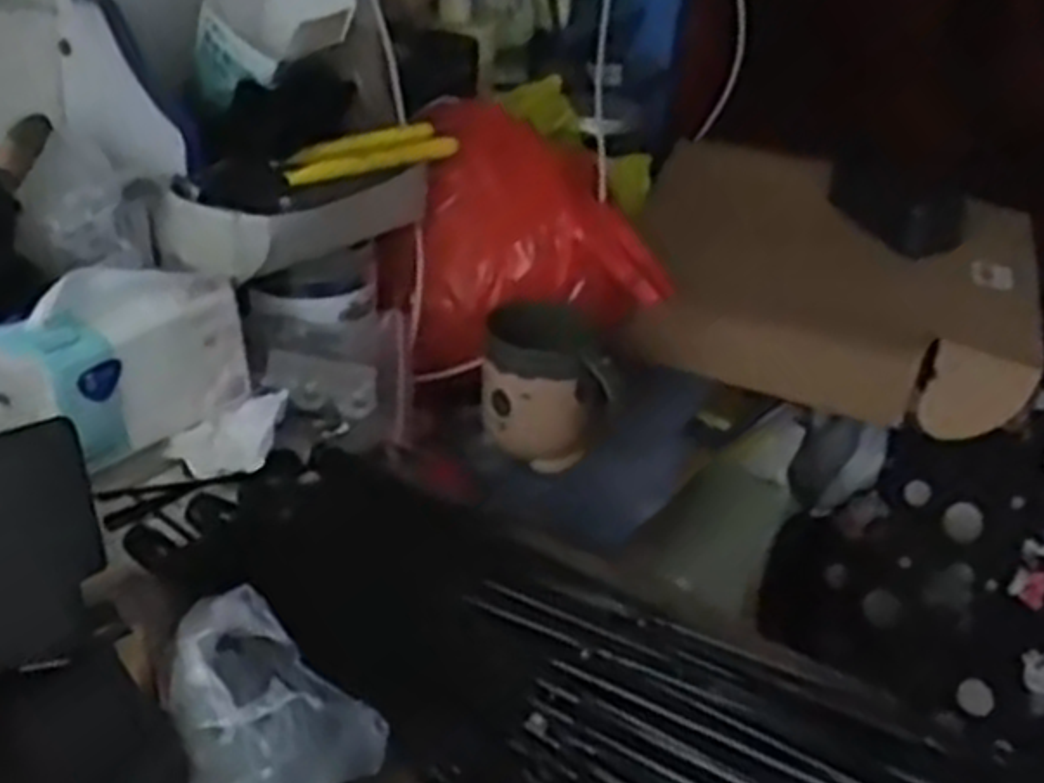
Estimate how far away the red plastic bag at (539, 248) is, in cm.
94.5
